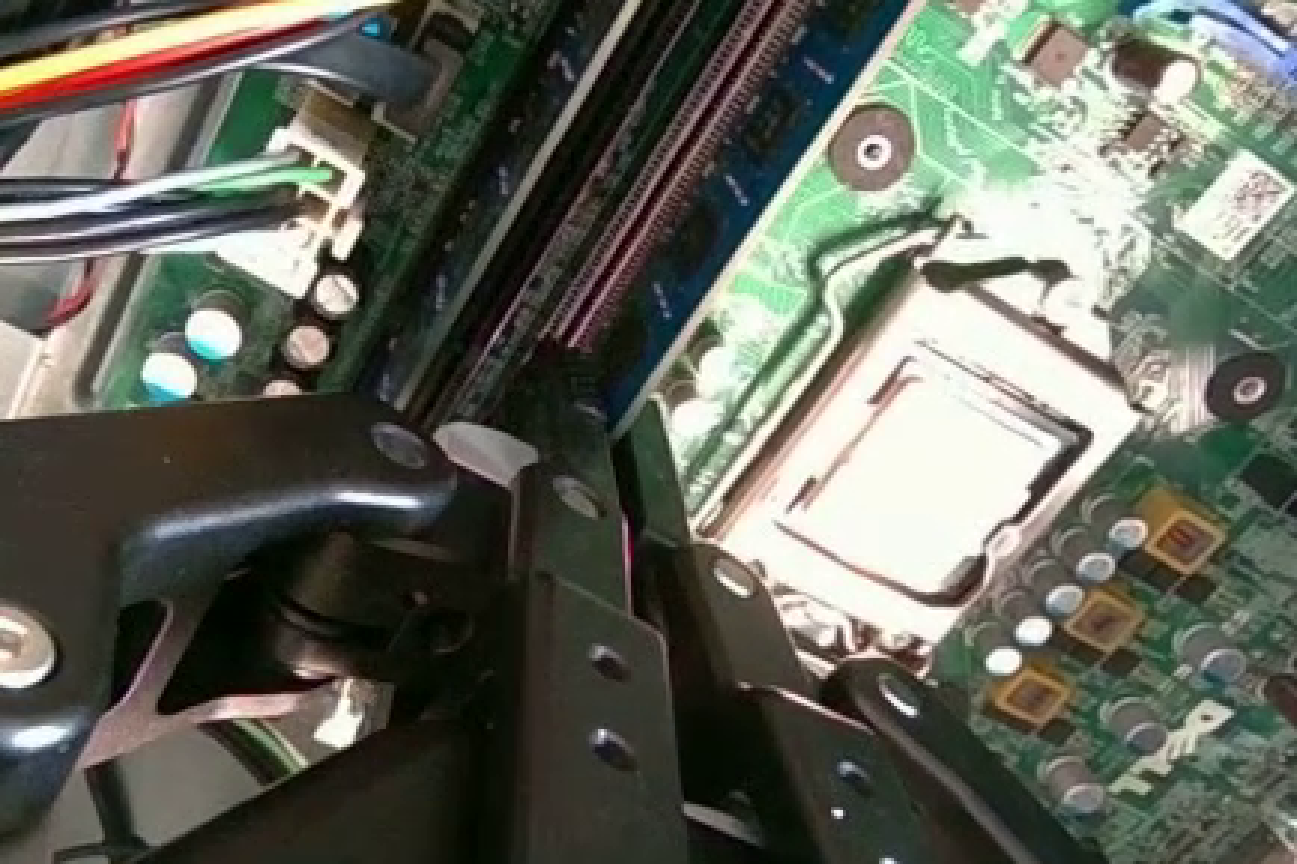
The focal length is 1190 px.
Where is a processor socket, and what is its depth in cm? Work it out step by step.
Position in the image: (930, 461)
Opposite edges: (808, 597), (1042, 330)
Apparent size = √((1042 − 808)² + (597 − 330)²) = 355 px
Physical size ≈ 5.5 cm
Distance = focal length × physical size ÷ apparent size = 1190 × 5.5 ÷ 355 = 18.4 cm
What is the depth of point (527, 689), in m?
0.090
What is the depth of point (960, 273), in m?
0.170
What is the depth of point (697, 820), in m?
0.096
